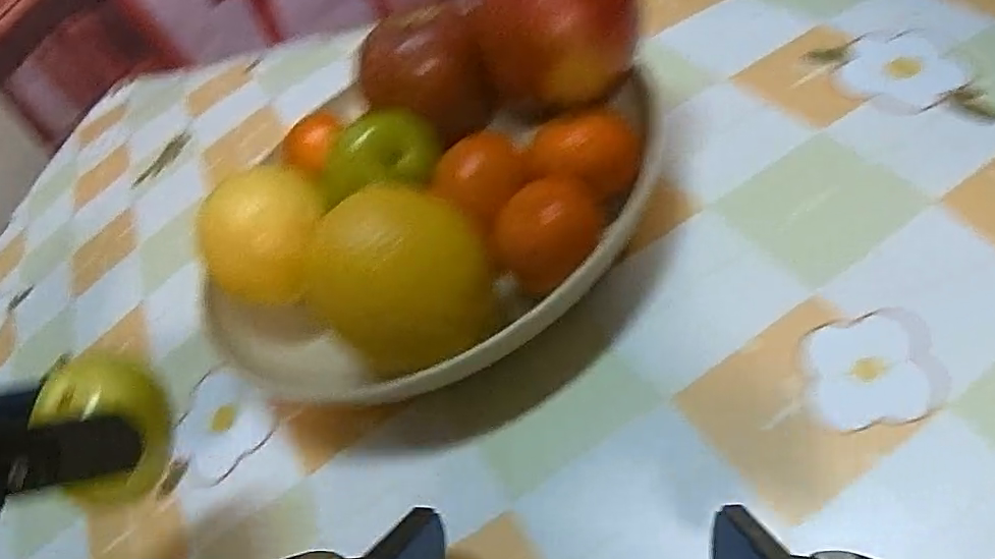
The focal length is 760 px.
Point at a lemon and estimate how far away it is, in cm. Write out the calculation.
Position in the image: (398, 272)
Opposite edges: (345, 339), (463, 214)
Apparent span = √((463 − 345)² + (339 − 214)²) = 172 px
Physical span ≈ 5.3 cm
Distance = focal length × physical span ÷ apparent span = 760 × 5.3 ÷ 172 = 23.4 cm
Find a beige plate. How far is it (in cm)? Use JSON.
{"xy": [274, 345], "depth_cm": 27.8}
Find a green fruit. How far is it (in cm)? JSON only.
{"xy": [387, 144], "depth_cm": 26.4}
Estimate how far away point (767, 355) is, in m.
0.216
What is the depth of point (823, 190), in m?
0.245
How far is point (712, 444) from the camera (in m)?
0.206
